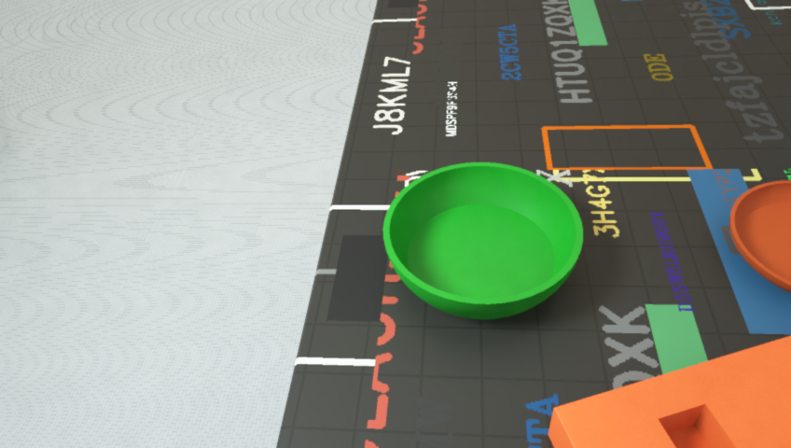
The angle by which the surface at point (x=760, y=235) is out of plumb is 90°.
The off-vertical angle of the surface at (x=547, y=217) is 26°.
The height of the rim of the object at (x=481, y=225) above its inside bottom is 25 mm.
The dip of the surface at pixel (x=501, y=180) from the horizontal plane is 75°.
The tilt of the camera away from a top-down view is 45°.
